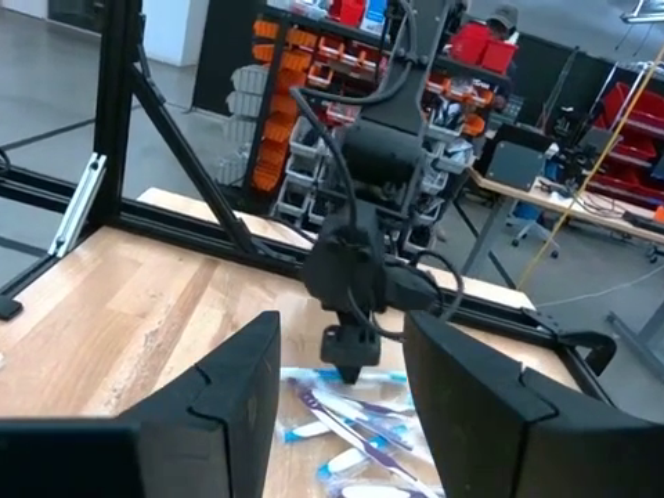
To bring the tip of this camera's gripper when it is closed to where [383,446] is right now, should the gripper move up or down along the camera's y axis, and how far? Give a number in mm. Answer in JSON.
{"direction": "down", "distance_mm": 170}

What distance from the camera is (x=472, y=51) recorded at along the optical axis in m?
2.064

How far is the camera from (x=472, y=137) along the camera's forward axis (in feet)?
7.267

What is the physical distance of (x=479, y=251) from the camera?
265.3 cm

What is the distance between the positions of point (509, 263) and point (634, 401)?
1.268 m

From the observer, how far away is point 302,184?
2.375 meters

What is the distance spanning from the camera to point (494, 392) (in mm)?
67

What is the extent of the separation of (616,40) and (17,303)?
5.594m

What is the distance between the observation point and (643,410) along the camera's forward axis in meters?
2.323

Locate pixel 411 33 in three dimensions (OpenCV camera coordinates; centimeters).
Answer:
(7.6, -20.7, 43.6)

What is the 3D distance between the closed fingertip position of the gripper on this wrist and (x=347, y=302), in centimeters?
26.7

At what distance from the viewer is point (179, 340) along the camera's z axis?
48.0 cm

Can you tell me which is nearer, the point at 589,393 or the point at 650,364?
the point at 589,393

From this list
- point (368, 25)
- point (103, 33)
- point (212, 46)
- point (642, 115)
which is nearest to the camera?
point (103, 33)

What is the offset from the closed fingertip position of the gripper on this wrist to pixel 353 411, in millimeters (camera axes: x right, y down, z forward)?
(19, 148, 349)

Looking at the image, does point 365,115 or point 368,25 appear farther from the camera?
point 368,25

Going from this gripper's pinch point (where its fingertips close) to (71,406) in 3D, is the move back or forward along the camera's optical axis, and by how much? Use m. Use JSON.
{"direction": "forward", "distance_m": 0.256}

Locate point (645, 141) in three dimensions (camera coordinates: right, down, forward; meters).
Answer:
(3.079, -1.059, 4.619)

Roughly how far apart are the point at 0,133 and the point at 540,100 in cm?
478.7

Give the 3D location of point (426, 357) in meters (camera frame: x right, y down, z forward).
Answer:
(0.019, 0.022, 0.090)

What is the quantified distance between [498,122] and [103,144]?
79.66 inches

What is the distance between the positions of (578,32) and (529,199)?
3393 millimetres

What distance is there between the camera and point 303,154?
229.3cm

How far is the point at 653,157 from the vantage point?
463.0cm

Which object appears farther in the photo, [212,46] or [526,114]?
[526,114]

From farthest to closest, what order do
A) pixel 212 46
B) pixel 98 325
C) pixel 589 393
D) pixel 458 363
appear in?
pixel 212 46, pixel 589 393, pixel 98 325, pixel 458 363

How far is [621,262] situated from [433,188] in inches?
118.08
